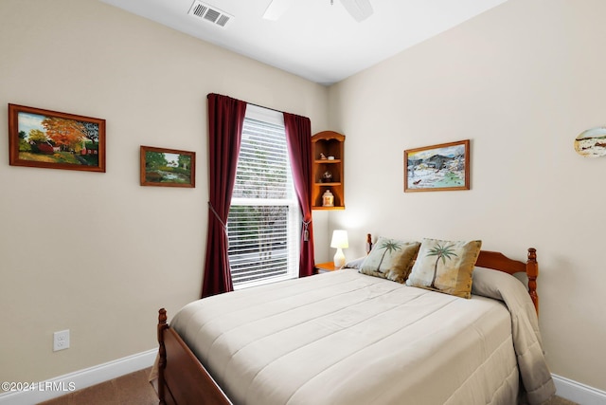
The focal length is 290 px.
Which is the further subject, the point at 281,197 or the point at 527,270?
the point at 281,197

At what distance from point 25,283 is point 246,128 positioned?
2.20 m

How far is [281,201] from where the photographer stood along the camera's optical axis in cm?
340

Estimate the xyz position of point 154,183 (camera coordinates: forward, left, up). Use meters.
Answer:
(2.47, 1.28, 0.16)

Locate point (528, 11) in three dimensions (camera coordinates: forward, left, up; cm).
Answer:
(218, -172, 145)

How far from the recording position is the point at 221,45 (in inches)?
113

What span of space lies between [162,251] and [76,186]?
0.81m

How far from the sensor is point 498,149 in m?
2.32

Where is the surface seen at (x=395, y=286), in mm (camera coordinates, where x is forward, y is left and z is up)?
(2242, -725, -662)

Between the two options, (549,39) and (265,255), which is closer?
(549,39)

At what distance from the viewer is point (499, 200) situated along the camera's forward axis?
2.32 metres

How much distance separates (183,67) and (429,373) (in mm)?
2937

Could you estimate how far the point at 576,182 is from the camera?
6.47 ft

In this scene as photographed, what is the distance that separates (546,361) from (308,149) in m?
2.91

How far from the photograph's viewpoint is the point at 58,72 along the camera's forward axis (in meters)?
2.07

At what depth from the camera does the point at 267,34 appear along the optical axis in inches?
106

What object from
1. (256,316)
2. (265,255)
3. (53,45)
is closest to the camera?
(256,316)

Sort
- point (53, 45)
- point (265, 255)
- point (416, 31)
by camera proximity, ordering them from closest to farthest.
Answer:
1. point (53, 45)
2. point (416, 31)
3. point (265, 255)

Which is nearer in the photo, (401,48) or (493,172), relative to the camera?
(493,172)

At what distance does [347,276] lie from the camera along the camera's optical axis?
255 cm

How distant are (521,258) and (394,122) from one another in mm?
1711

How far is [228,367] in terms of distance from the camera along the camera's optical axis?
4.08 ft

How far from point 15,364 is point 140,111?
78.6 inches
